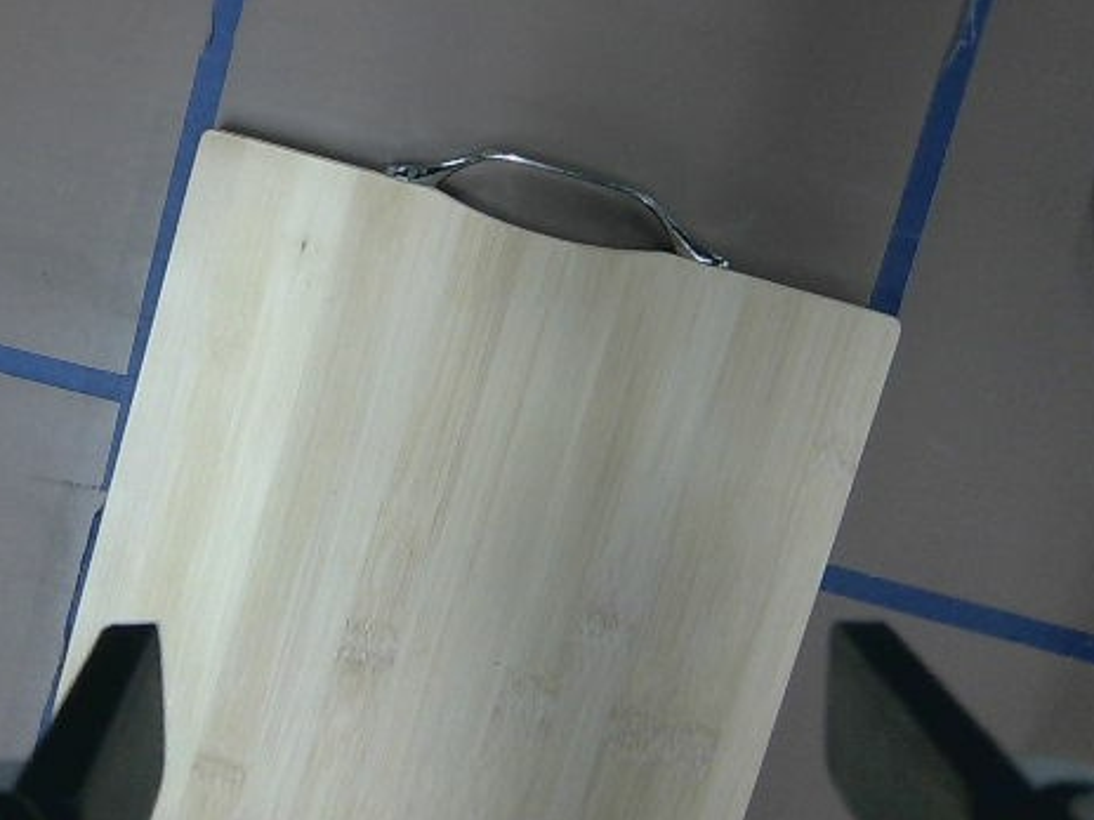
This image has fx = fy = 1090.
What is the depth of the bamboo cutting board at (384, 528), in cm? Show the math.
Physical size: about 23.6 cm
Edge pixels: (122, 456), (797, 642)
Size in pixels = sqrt((797 - 122)^2 + (642 - 456)^2) = 700 px
Distance = focal length * physical size / size in pixels = 1090 * 23.6 / 700 = 36.7 cm
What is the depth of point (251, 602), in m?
0.375
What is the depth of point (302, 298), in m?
0.367
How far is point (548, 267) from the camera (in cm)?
36.2
